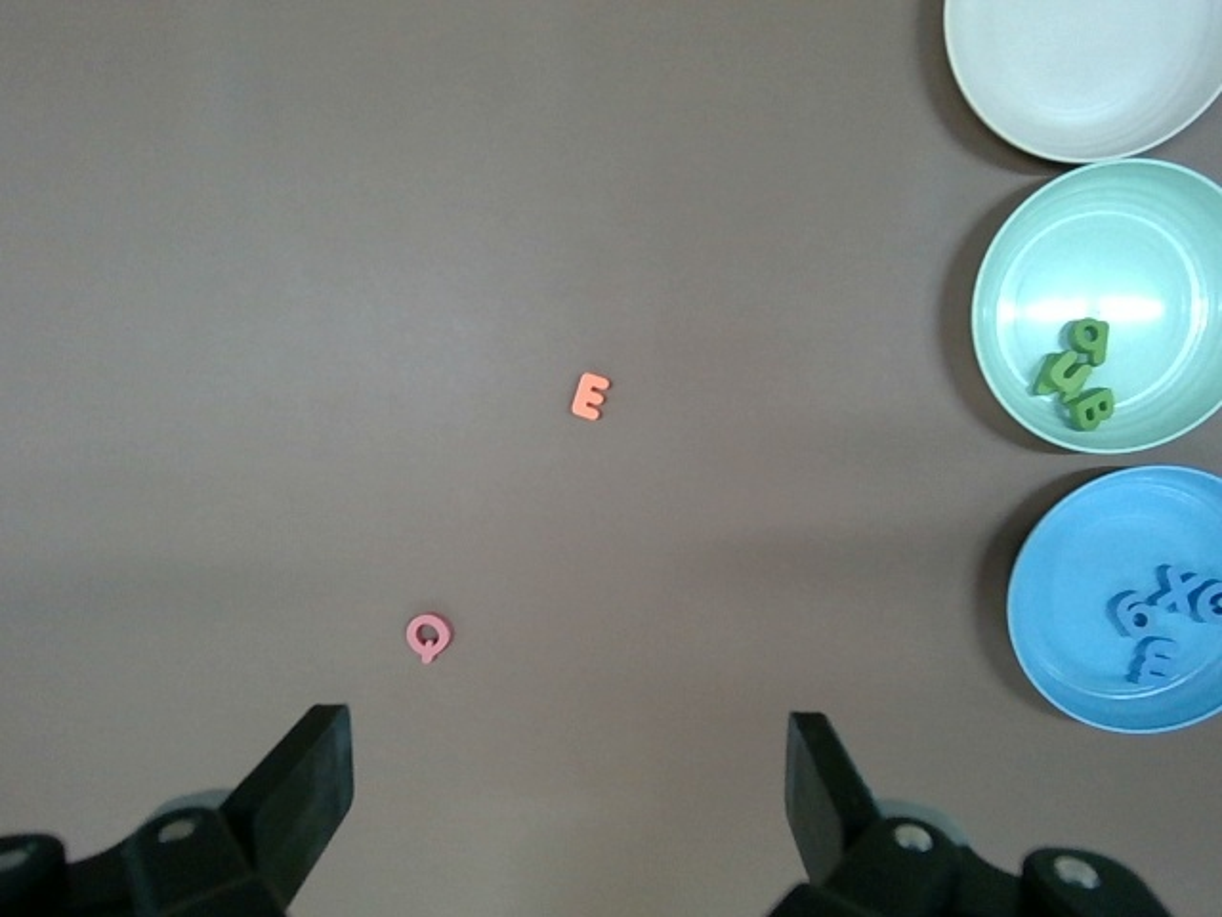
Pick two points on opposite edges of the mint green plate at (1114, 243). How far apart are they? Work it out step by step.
Real span ~ 19.4 cm
Opposite edges: (1096, 165), (1096, 451)
Span in pixels = 451 - 165 = 286 px
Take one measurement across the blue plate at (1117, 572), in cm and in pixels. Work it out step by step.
Real span ~ 19.1 cm
Opposite edges: (1115, 472), (1115, 730)
Span in pixels = 730 - 472 = 258 px
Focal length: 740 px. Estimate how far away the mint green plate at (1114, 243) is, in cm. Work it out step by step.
Distance from the camera = focal length * real span / span in pixels = 740 * 19.4 / 286 = 50.2 cm
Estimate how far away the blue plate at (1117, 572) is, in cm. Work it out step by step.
Distance from the camera = focal length * real span / span in pixels = 740 * 19.1 / 258 = 54.8 cm
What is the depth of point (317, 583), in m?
0.57
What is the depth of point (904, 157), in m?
0.52
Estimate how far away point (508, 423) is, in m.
0.55
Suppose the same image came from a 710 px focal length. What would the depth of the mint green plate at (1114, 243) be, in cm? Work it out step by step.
Distance from the camera = focal length * real span / span in pixels = 710 * 19.4 / 286 = 48.2 cm
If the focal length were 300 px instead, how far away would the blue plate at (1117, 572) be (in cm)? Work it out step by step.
Distance from the camera = focal length * real span / span in pixels = 300 * 19.1 / 258 = 22.2 cm
